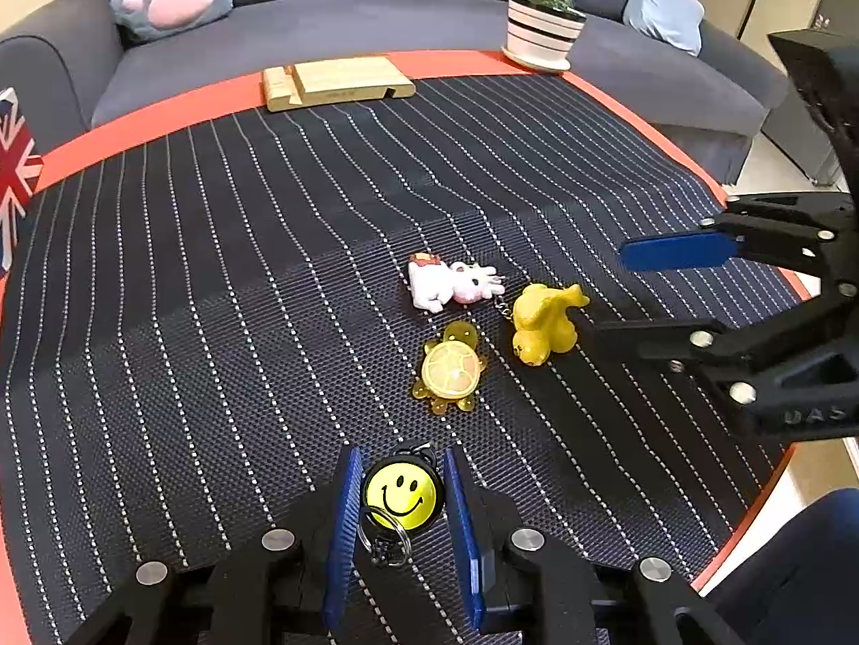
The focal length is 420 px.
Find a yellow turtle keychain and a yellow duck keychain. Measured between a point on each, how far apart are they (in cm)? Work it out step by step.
Yellow turtle keychain: at (452, 368), depth ~ 17.4 cm
Yellow duck keychain: at (544, 322), depth ~ 17.9 cm
Gap in the image plane ~ 4.7 cm
Depth gap = 17.9 - 17.4 = 0.5 cm
Distance = sqrt(gap in the image plane**2 + depth gap**2) = sqrt(4.7**2 + 0.5**2) = 4.7 cm
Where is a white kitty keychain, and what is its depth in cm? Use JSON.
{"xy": [450, 283], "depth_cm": 18.8}
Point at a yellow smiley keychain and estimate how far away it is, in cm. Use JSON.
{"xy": [401, 495], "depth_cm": 11.5}
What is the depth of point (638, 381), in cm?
19.1
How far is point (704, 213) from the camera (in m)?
0.287
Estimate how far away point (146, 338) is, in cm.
17.3
